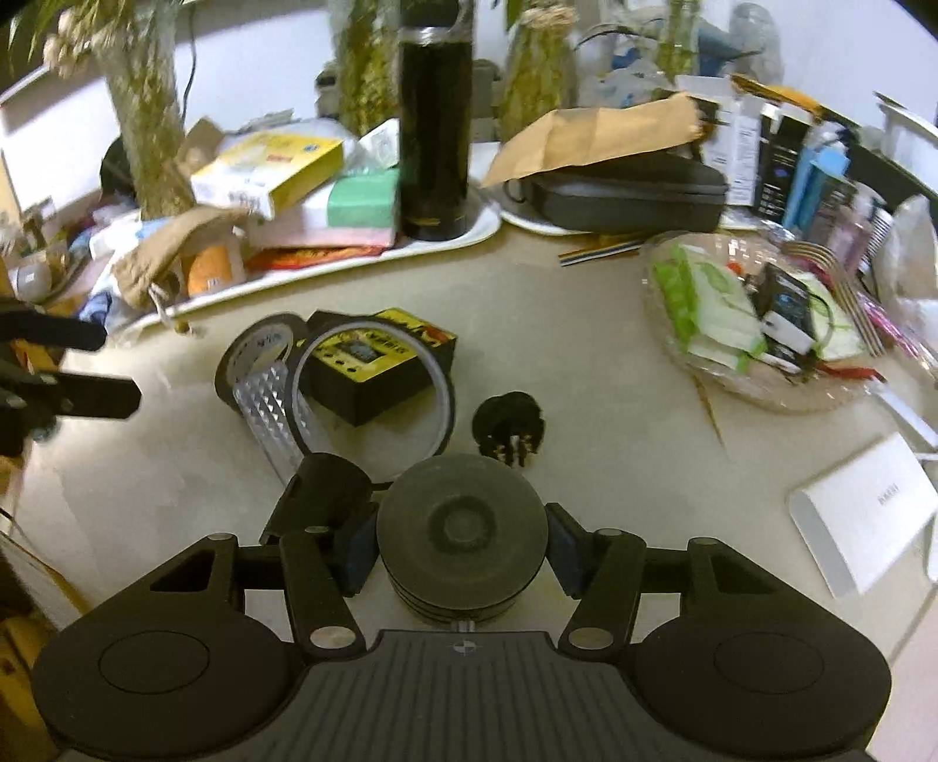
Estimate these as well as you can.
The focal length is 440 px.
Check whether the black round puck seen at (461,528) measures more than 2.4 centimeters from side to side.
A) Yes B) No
A

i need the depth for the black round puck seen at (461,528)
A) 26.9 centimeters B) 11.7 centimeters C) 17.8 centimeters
B

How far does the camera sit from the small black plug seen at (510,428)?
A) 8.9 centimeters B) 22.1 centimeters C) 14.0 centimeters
B

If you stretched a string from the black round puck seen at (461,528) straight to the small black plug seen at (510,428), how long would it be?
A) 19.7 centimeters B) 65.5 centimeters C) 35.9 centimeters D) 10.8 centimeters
D

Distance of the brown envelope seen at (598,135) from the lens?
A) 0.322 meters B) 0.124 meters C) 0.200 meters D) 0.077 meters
A

